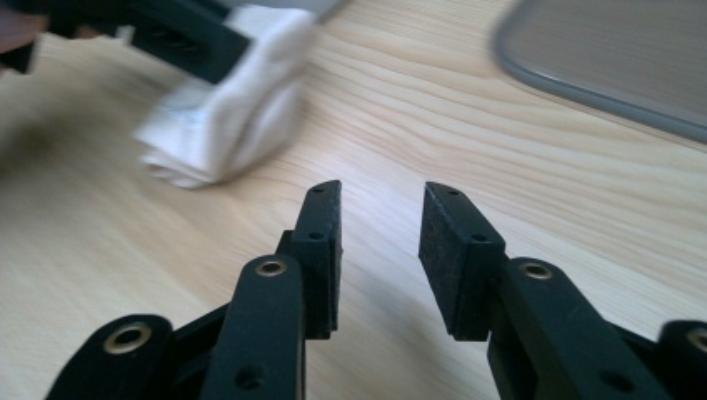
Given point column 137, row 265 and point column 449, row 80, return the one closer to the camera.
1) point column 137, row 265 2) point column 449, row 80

1

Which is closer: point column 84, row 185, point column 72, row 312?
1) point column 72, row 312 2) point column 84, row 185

1

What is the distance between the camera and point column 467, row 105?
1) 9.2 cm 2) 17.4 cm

2

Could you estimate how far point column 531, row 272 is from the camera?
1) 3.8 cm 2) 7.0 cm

2

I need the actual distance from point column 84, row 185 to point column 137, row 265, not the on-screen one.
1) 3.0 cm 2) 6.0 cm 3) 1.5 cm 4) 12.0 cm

2

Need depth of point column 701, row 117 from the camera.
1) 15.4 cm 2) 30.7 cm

1

